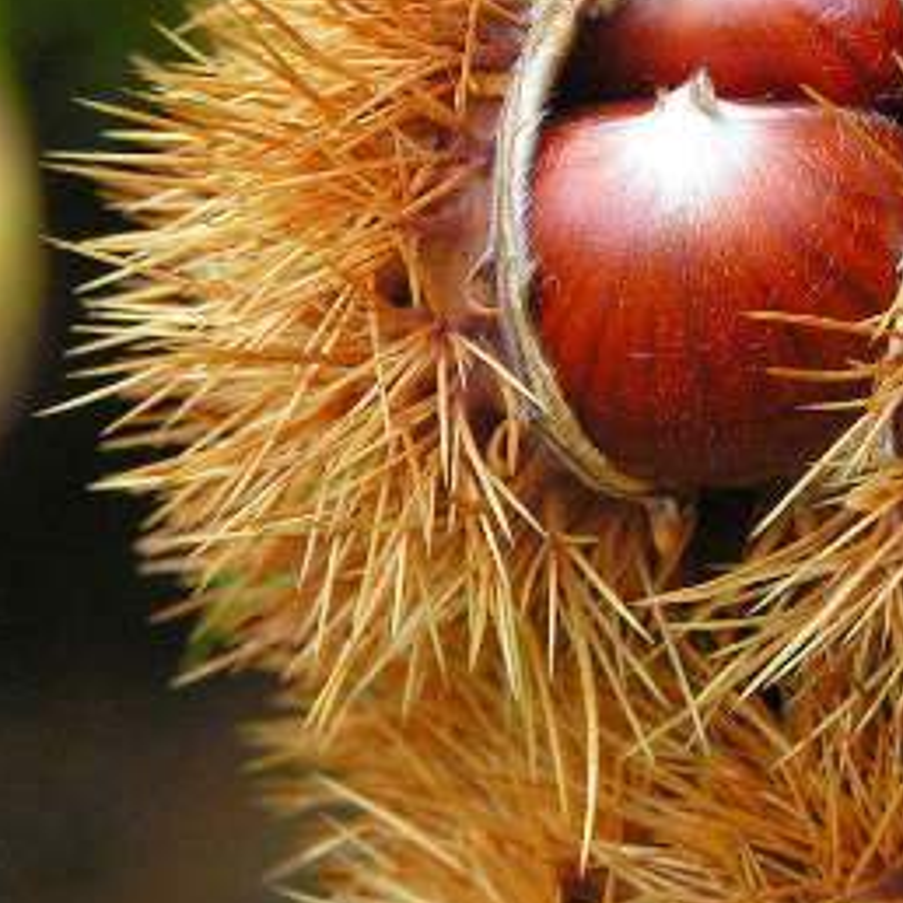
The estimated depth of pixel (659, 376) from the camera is 0.261 m.
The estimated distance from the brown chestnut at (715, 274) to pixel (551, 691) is 0.041 m.
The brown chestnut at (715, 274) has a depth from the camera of 0.259 m.
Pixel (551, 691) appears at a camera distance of 0.283 m.
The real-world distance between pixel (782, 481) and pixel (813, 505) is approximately 0.005 m.
